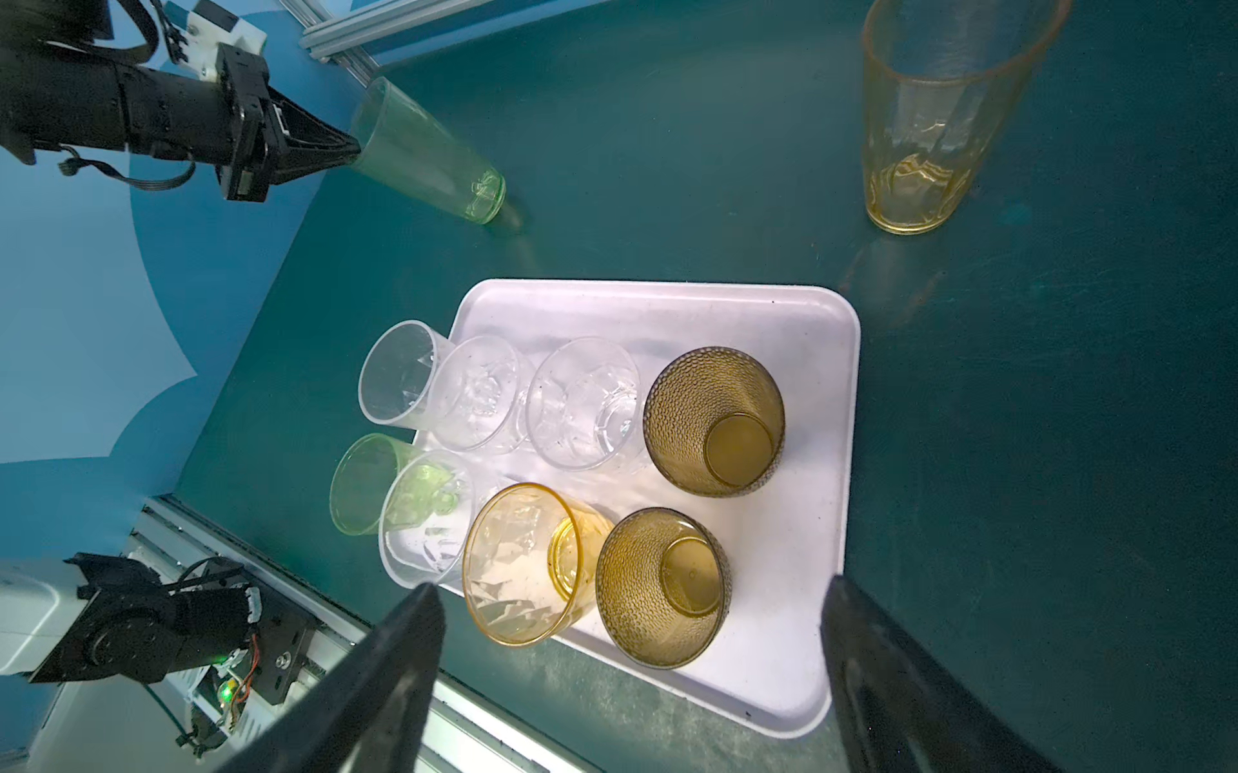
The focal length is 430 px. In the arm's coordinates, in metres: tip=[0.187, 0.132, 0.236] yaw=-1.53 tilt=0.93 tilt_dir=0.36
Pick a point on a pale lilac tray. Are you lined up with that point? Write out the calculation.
Pale lilac tray: pixel (802, 401)
Where the gripper would land if it went straight down: (752, 582)
Error right in the picture ≈ 0.048 m
Error up in the picture ≈ 0.111 m
Picture right, in the arm's axes = (cos(yaw), sin(yaw)) = (cos(-1.53), sin(-1.53)) = (0.041, -0.999)
Picture up, in the arm's axes = (-sin(yaw), cos(yaw)) = (0.999, 0.041)
Move = error right * picture right + error up * picture up = 0.048 * (0.041, -0.999) + 0.111 * (0.999, 0.041) = (0.113, -0.043) m
Goal = tip + move = (0.187, 0.132) + (0.113, -0.043) = (0.300, 0.089) m
Distance to move = sqrt(0.113^2 + (-0.043)^2) = 0.121 m
Lined up (within 0.02 m)? 0.121 >= 0.02, so no
